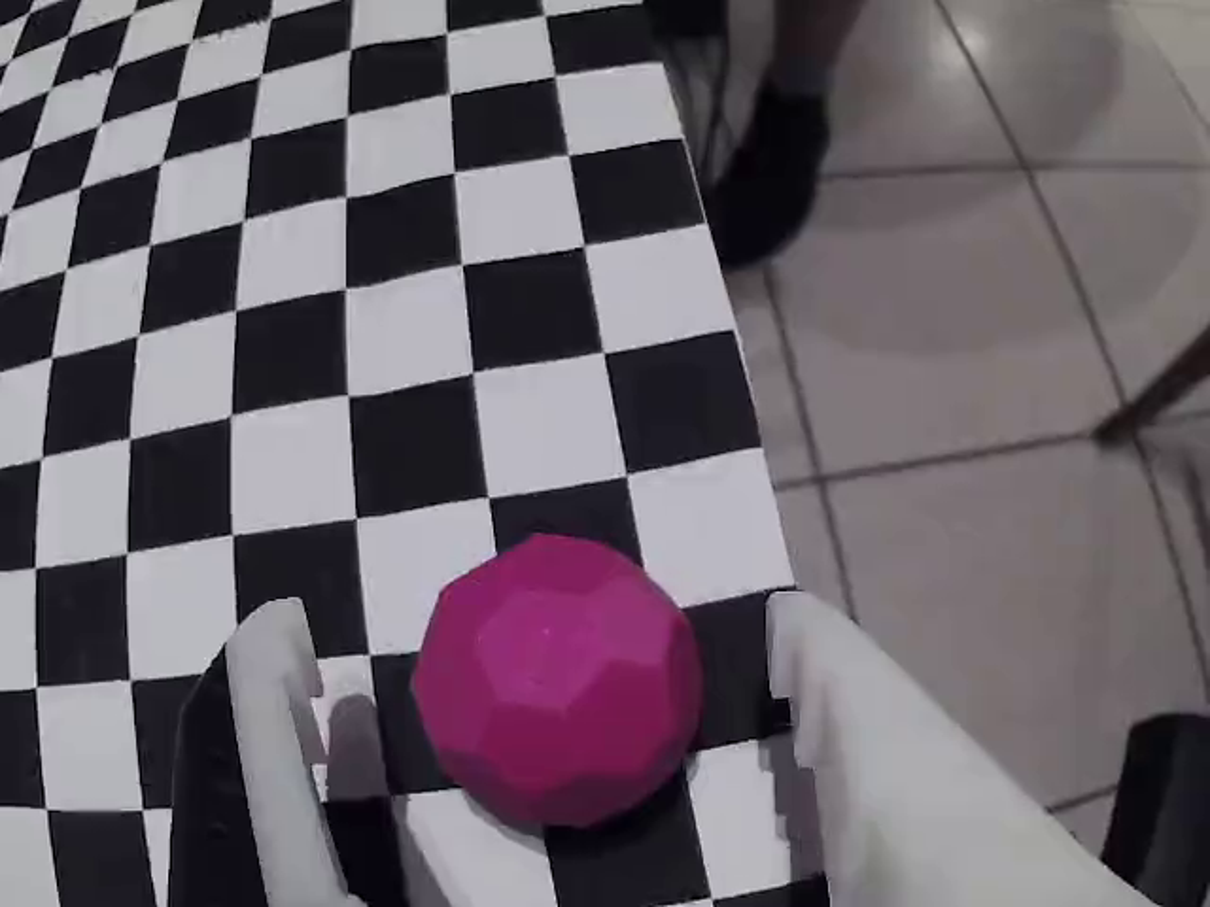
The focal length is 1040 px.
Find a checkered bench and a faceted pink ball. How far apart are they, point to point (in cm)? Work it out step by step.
Checkered bench: at (286, 284), depth ≈ 16.3 cm
Faceted pink ball: at (553, 677), depth ≈ 10.5 cm
Difference across the image ≈ 7.4 cm
Depth difference = 16.3 - 10.5 = 5.8 cm
Distance = sqrt(difference across the image^2 + depth difference^2) = sqrt(7.4^2 + 5.8^2) = 9.4 cm
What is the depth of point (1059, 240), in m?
0.915
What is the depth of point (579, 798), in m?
0.108
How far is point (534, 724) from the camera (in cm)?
10.4
